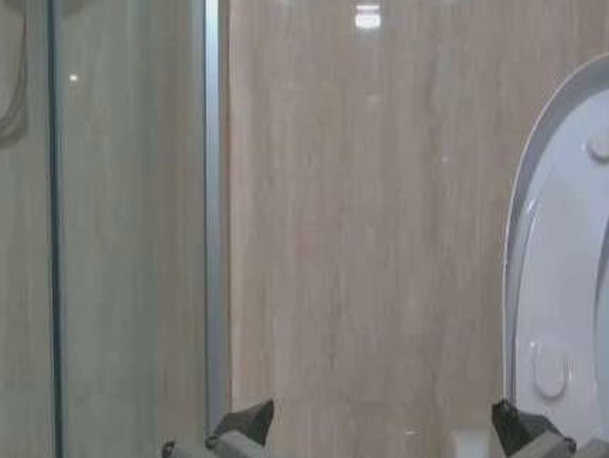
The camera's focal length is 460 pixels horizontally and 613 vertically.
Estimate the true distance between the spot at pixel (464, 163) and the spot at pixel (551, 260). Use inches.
Roughly 12.5 in.
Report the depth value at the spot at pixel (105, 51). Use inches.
Roughly 20.3 in.
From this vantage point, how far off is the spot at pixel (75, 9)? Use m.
Roughly 0.466 m.
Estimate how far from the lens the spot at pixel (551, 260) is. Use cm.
Roughly 45.1 cm.
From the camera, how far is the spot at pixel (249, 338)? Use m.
Roughly 0.763 m.
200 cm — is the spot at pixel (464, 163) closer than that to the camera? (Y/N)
Y.
